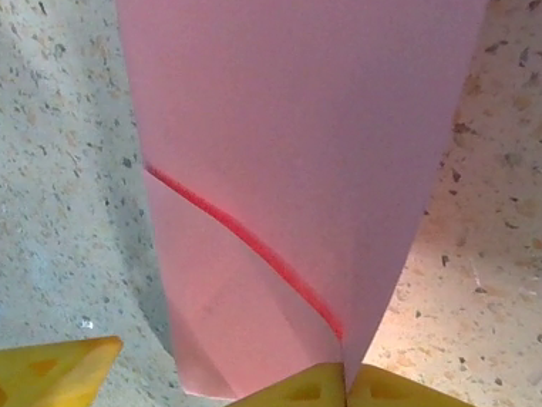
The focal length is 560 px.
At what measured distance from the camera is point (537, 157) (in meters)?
0.088

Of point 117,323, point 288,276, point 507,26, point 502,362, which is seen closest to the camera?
point 507,26

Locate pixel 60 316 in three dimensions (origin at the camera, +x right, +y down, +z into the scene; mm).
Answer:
(-90, 49, 254)

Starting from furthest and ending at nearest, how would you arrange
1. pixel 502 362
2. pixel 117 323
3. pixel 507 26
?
1. pixel 117 323
2. pixel 502 362
3. pixel 507 26

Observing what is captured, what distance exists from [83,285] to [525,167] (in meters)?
0.181

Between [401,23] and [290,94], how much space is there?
3.1 cm

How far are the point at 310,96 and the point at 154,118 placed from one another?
53mm

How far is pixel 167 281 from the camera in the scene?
0.584 ft

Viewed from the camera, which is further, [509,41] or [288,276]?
[288,276]

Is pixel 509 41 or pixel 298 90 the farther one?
pixel 298 90

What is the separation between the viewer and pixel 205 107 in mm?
135

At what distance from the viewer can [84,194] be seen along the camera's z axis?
192mm

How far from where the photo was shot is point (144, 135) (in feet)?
0.511

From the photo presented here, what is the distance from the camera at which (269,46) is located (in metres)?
0.114

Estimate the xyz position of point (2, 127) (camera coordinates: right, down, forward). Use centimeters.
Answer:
(-9.5, -2.7, 21.0)

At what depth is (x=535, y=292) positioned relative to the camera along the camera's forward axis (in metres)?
0.099

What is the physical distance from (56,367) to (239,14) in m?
0.098

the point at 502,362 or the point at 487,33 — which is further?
the point at 502,362

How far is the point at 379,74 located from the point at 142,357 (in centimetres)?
15.9

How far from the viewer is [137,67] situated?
14.5 centimetres

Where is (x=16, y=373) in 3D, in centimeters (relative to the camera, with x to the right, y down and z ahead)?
(-6.3, 4.2, 14.7)

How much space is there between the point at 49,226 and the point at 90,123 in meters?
0.067

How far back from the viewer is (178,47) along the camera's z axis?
0.132 metres
